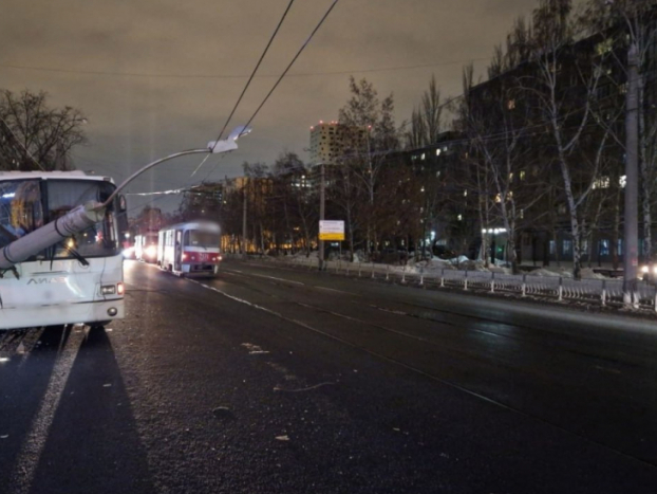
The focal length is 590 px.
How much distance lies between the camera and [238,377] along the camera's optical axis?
24.3ft

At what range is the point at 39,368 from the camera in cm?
786

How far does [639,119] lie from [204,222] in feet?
70.1

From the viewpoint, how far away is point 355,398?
21.3 feet

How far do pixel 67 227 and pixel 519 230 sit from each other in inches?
1431

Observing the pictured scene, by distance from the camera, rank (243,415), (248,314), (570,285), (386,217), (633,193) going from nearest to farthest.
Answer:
(243,415) → (248,314) → (633,193) → (570,285) → (386,217)

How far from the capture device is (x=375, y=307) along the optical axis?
17.3 metres

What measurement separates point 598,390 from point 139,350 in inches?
258

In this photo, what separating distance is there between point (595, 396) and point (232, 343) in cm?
559

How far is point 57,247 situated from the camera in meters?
9.23

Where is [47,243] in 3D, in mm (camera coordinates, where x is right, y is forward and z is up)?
(-4298, 8748, 47)

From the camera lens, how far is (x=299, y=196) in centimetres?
6054

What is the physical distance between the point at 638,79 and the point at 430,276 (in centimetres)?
1620

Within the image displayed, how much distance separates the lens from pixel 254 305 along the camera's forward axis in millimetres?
16590

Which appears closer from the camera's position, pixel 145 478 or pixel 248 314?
pixel 145 478

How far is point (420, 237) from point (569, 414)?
44329mm

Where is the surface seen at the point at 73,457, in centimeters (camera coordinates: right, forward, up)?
(-199, 451, -164)

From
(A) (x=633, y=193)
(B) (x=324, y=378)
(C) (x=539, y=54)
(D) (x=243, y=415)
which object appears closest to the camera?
(D) (x=243, y=415)

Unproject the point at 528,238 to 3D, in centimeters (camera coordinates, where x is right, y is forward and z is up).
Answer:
(2315, 6972, 100)

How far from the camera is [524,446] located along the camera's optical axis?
502 centimetres

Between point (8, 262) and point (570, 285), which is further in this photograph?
point (570, 285)

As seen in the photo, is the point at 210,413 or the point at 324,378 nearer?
the point at 210,413

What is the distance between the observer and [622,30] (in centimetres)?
2695
